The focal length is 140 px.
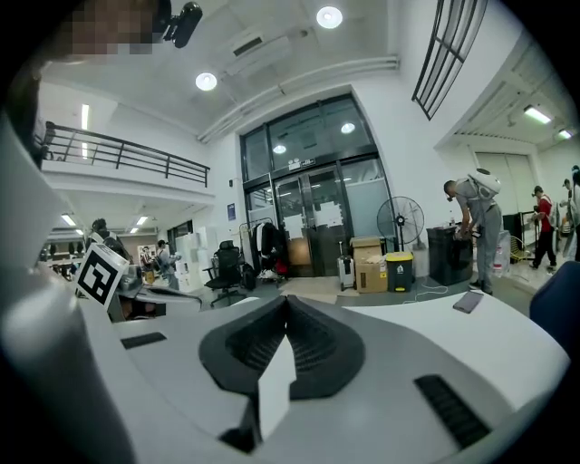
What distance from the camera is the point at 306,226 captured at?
3179 mm

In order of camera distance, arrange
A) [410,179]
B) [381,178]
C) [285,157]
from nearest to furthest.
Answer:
[410,179] < [381,178] < [285,157]

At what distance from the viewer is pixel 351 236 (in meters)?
2.75

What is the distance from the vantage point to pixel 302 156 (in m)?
3.27

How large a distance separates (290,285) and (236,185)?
2969 millimetres

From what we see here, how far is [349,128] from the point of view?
9.150ft

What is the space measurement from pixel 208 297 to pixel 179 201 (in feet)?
8.64

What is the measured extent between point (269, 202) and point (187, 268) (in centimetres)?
387.4

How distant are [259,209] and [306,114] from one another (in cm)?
304.3

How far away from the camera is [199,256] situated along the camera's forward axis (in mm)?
3594

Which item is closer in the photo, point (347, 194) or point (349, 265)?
point (349, 265)

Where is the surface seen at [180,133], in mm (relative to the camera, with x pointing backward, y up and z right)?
(-3110, 3070, -3456)

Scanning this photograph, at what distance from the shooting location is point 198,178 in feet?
12.44

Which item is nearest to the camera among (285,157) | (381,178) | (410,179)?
(410,179)

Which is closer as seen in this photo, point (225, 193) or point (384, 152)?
point (384, 152)

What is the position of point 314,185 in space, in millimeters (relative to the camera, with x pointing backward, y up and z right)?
(-3074, 1050, 578)

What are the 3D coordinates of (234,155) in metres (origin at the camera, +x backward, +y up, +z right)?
(-3.687, 2.272, -1.683)

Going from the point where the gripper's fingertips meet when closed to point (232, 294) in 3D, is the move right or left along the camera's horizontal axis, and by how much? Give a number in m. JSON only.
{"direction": "left", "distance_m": 1.151}

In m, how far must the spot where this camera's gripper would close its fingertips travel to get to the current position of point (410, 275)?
2.33

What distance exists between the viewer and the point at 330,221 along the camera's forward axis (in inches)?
116.62

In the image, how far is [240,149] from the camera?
3937mm

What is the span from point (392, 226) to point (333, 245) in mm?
1345

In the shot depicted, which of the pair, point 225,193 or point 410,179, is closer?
point 410,179

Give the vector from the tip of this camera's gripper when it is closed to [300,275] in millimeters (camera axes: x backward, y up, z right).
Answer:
(-3167, -1041, 262)

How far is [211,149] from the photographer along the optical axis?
13.425 ft

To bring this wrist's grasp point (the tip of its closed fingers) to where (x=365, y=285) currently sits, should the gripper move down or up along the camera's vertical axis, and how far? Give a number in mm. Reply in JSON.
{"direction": "down", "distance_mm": 802}

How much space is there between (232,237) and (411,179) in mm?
4374
